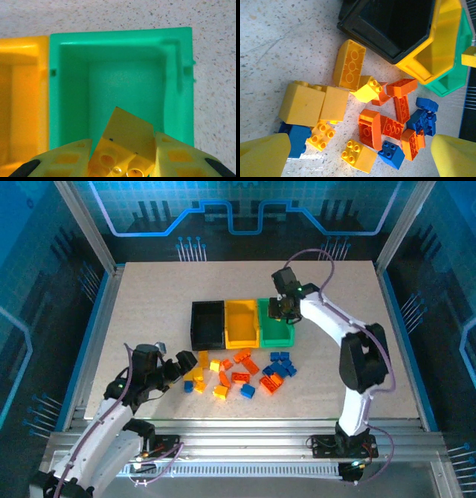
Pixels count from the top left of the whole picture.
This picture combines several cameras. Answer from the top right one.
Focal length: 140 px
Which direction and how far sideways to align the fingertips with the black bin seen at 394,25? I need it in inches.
right 2.4 inches
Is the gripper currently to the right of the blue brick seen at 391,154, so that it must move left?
no
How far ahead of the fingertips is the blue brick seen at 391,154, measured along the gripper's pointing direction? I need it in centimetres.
10.8 centimetres
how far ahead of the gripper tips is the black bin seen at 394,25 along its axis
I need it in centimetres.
21.0 centimetres
